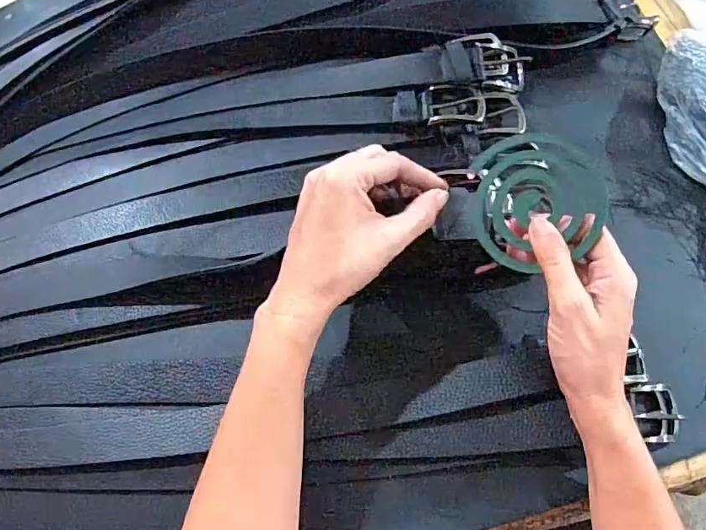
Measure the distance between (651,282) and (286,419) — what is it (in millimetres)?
311

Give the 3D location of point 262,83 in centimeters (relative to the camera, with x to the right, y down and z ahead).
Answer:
(-8.4, -16.4, 44.3)

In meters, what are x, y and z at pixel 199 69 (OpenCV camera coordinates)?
(-0.146, -0.185, 0.446)

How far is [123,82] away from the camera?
445 millimetres

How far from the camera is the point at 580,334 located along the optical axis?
271mm

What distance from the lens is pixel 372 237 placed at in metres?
0.305

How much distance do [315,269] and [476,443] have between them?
0.530ft

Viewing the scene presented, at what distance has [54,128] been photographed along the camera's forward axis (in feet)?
1.457

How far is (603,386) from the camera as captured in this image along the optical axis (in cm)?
26.8

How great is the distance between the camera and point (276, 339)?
0.288m

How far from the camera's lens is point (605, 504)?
26.7 cm

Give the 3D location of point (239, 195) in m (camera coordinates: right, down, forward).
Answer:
(-0.095, -0.060, 0.425)

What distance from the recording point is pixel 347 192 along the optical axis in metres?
0.301

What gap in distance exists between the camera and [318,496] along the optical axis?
33.0 centimetres

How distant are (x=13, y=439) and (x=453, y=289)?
1.258ft
